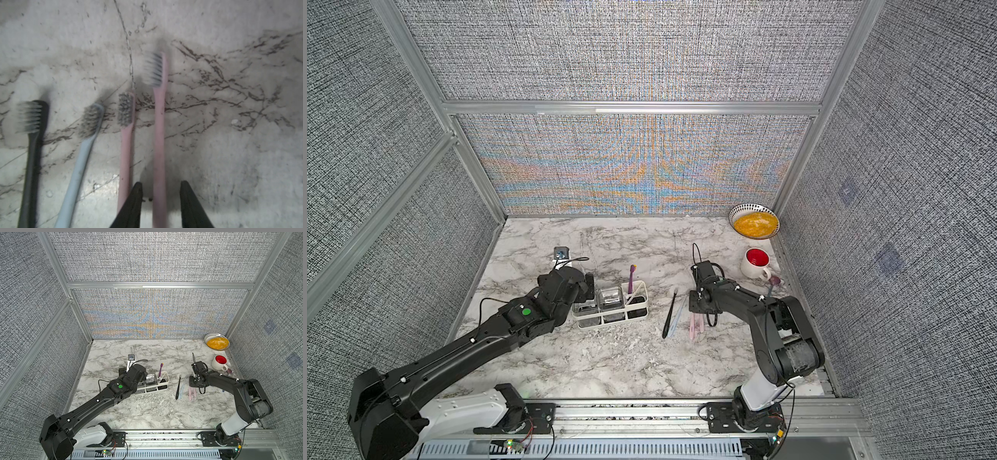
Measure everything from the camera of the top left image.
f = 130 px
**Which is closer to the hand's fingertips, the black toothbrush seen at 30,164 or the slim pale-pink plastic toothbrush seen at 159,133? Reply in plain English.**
Pretty sure it's the slim pale-pink plastic toothbrush.

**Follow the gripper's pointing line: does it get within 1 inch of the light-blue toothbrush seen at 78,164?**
No.

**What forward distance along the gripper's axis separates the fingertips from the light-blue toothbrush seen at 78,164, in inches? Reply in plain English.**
About 0.4 inches.

